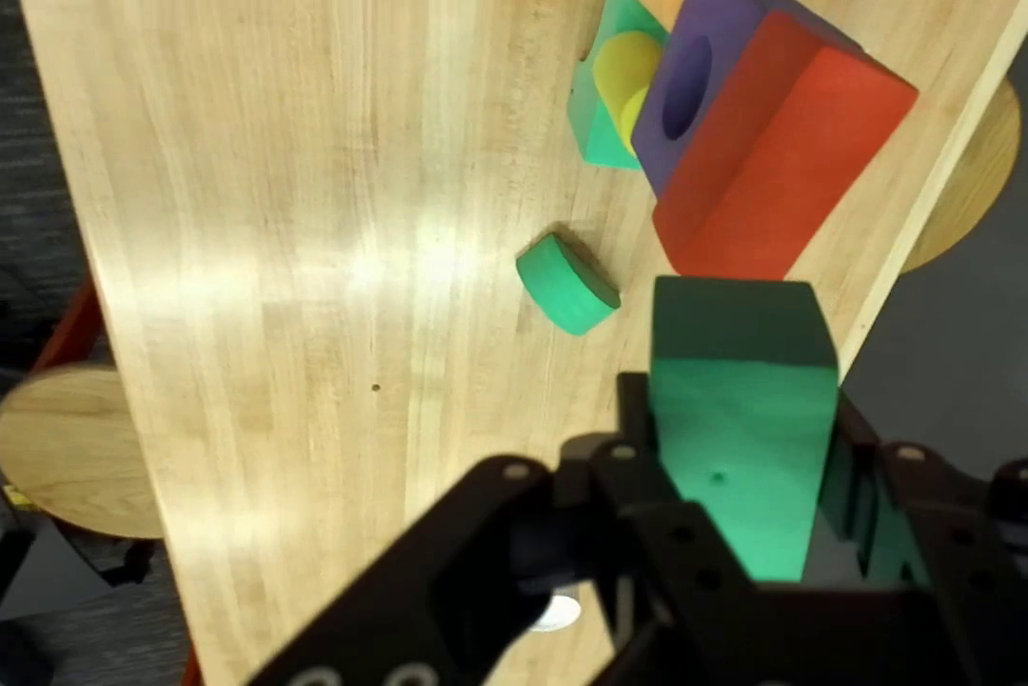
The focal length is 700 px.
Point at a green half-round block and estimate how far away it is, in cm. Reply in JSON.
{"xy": [574, 296], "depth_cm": 48.9}
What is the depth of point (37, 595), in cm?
180.1
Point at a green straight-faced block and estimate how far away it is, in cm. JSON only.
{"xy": [742, 374], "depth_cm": 14.6}
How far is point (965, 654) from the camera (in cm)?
7.4
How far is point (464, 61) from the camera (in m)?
0.421
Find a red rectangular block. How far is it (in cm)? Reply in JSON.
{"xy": [811, 106], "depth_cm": 18.7}
